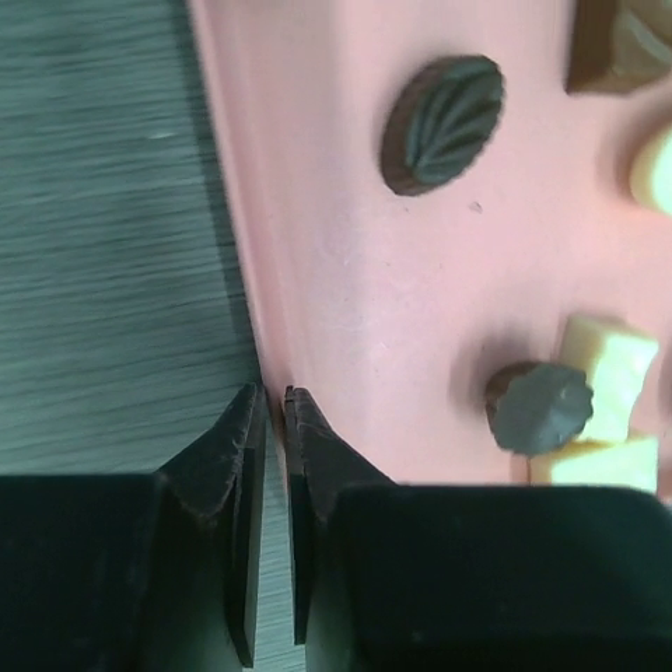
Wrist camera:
A grasp on the chocolate @ (443,119) requires a jaw opening of about 2.4 centimetres.
From the viewpoint of this photo, the chocolate @ (443,119) is 13.3 centimetres away.
The picture puts the pink tray at a depth of 15.3 centimetres.
